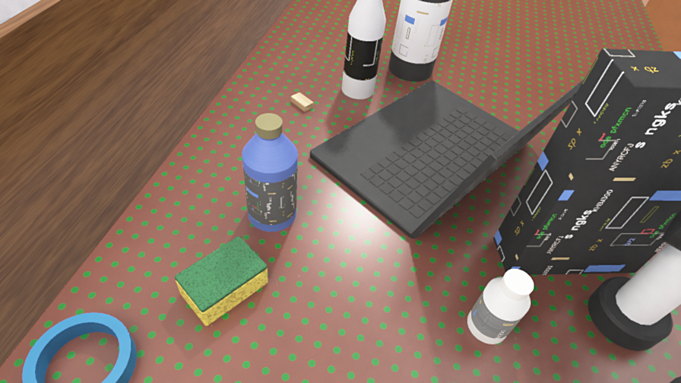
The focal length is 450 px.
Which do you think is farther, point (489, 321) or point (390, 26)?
point (390, 26)

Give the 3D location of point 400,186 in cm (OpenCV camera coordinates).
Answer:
(8.8, -0.7, 66.1)

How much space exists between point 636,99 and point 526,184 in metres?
0.18

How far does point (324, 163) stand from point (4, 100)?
0.40m

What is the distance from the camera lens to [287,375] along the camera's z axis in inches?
18.84

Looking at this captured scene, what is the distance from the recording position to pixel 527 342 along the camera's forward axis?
1.733 ft

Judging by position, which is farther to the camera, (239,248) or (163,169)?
(163,169)

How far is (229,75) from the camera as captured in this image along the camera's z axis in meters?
1.10

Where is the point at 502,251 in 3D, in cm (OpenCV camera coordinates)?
(21.5, 7.9, 59.9)

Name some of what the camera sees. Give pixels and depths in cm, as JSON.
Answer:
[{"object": "laptop", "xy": [425, 153], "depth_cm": 71.5}, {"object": "block", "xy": [302, 102], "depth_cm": 77.7}, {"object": "sponge", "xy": [222, 280], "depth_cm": 50.4}, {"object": "bottle", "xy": [270, 175], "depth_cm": 52.3}]

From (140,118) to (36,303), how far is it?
331 millimetres

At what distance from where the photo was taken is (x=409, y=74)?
33.81 inches

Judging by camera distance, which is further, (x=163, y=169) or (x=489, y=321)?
(x=163, y=169)

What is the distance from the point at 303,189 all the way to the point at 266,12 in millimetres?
759

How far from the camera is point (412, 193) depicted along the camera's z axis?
0.65 meters

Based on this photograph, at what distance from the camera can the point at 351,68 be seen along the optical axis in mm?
776

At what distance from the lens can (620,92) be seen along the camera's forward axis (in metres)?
0.39

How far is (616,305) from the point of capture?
0.53 meters
